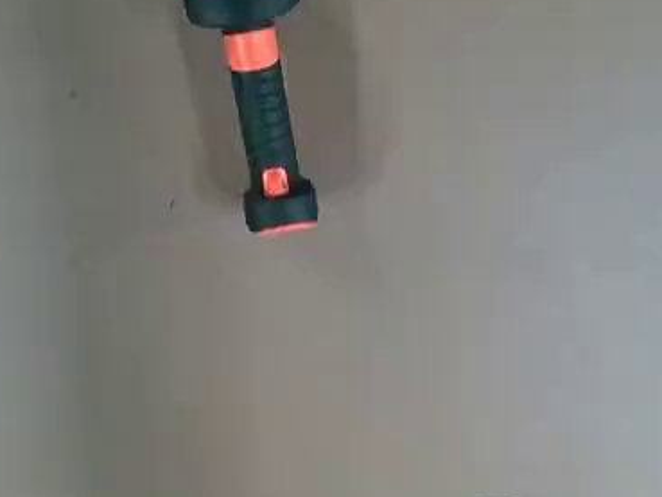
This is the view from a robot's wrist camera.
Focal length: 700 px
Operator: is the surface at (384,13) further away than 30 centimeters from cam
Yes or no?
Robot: Yes
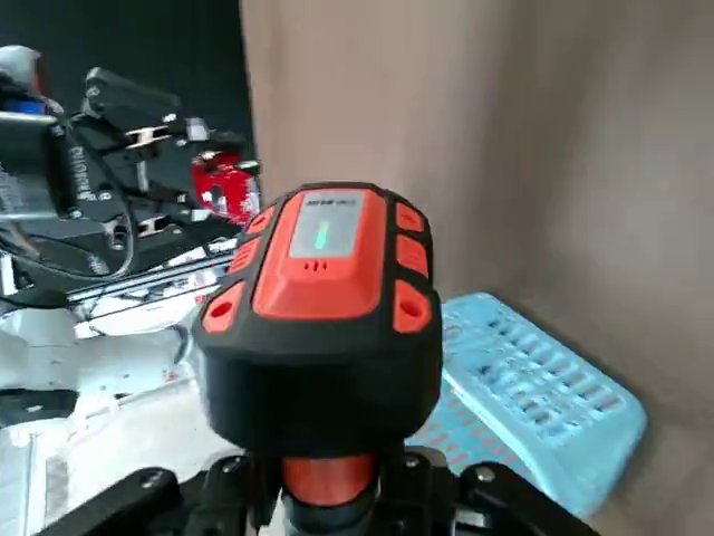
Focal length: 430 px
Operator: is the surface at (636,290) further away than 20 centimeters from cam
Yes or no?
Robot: Yes
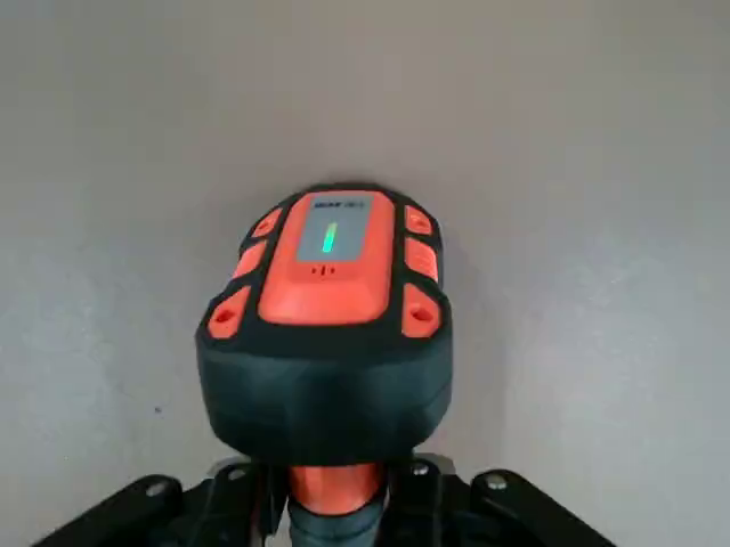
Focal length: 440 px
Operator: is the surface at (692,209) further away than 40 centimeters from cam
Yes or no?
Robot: No
